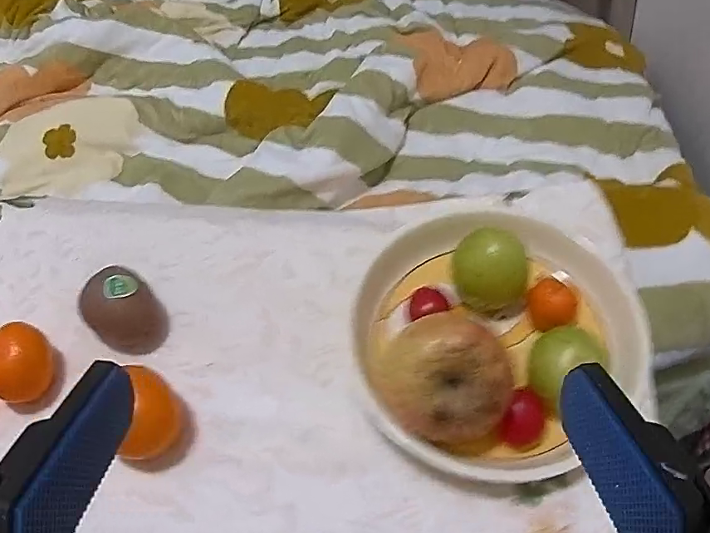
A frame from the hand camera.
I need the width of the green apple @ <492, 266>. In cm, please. 5.0 cm
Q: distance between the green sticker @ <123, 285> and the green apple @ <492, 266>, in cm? 24.4 cm
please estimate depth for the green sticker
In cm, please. 32.3 cm
